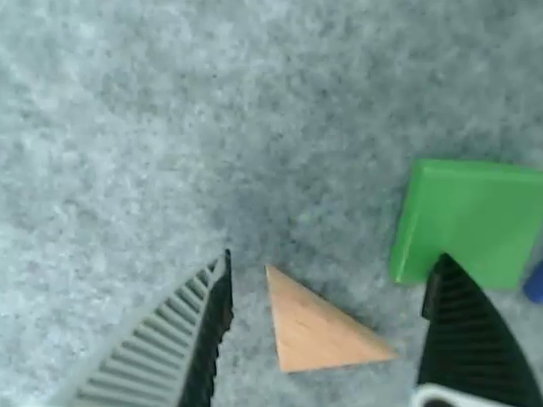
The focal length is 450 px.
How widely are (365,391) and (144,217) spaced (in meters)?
0.088

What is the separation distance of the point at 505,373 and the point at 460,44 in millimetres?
67

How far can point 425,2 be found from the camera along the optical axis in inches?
3.69

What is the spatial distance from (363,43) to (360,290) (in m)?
0.064

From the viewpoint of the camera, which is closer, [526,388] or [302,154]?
[526,388]

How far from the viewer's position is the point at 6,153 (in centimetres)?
10.4

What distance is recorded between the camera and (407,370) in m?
0.137

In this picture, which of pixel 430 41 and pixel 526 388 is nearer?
pixel 526 388

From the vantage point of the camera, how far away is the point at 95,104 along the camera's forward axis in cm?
10.1

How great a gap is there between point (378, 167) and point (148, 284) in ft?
0.224

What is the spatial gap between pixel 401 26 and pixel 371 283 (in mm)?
65

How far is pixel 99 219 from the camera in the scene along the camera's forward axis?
0.113m

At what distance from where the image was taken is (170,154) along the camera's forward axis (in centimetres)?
10.6

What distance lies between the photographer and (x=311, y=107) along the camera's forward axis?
10.3 centimetres

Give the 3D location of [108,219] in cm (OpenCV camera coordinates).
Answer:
(-4.1, 0.4, 11.3)

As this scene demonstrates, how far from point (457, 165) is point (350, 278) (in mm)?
40

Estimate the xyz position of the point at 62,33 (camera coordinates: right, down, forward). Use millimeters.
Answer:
(-44, -36, 94)

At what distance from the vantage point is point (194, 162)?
0.107 m

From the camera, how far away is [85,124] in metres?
0.102

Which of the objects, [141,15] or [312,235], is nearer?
[141,15]

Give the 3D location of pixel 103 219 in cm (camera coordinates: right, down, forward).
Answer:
(-4.2, 0.4, 11.3)
